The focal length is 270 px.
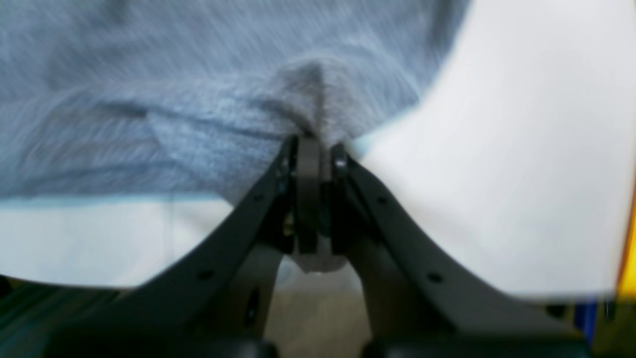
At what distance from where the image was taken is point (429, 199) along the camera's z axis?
0.208m

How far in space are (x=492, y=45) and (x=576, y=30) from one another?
63 mm

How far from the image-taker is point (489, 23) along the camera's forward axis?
188 mm

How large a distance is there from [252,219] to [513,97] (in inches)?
8.34

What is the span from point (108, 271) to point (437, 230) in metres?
0.253

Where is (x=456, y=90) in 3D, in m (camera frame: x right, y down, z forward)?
(0.098, -0.064, 0.193)

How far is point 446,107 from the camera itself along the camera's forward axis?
19.5 cm

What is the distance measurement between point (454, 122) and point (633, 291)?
21.4 centimetres

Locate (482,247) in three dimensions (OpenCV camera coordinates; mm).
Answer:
(130, 54, 216)

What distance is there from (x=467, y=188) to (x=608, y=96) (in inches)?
4.82

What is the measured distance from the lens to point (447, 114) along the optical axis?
0.196 meters

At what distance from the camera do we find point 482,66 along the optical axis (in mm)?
192

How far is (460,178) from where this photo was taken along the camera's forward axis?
0.206m

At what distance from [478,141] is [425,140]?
4.0 centimetres

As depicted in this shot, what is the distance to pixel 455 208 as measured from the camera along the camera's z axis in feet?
0.690

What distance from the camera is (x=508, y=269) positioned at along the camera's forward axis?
220mm

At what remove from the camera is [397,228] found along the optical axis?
0.072 m

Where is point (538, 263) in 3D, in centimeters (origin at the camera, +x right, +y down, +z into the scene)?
(17.9, 6.9, 22.1)
